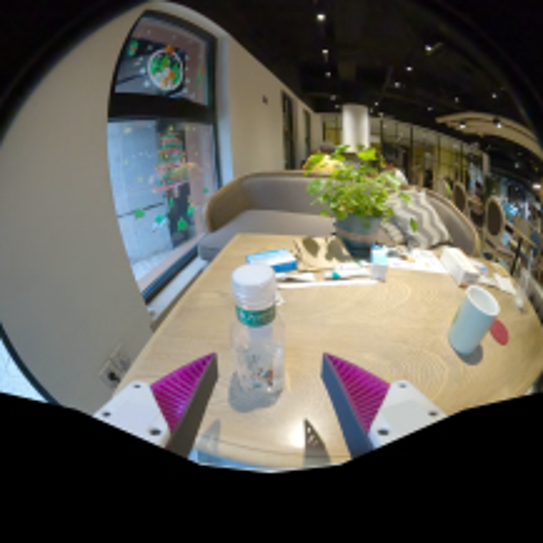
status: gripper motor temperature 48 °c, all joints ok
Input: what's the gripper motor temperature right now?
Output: 48 °c
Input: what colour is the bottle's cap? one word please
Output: white
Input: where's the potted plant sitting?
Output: the potted plant is on the wooden table.
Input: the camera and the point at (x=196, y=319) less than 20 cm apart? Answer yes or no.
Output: no
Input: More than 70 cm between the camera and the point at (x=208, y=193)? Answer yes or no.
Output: yes
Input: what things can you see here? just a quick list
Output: a bottle, a cup, a potted plant, a table, a sofa, a window and gripper fingers
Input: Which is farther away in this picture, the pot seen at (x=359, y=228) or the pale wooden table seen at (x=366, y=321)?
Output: The pot is further away.
